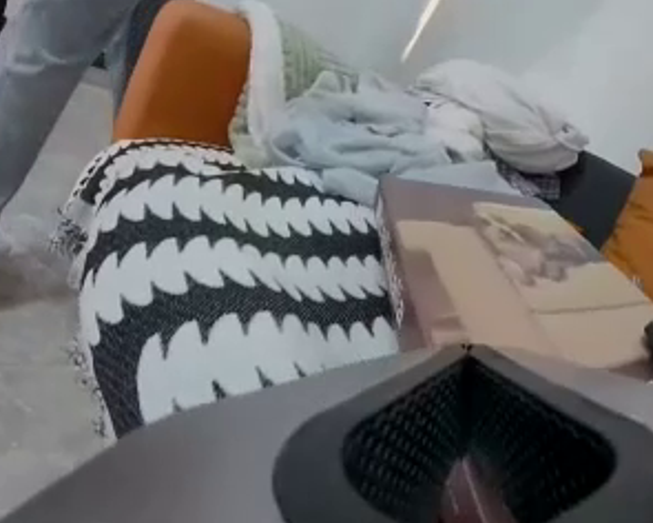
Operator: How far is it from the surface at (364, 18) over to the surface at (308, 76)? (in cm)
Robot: 92.0 cm.
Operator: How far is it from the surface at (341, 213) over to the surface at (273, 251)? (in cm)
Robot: 8.1 cm.
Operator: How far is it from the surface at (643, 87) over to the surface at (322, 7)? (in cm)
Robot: 138.7 cm.
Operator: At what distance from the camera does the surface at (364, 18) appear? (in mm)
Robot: 1066 mm.
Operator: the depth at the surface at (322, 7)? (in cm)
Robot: 129.1 cm.
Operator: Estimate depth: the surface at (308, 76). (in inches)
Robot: 16.8 in.
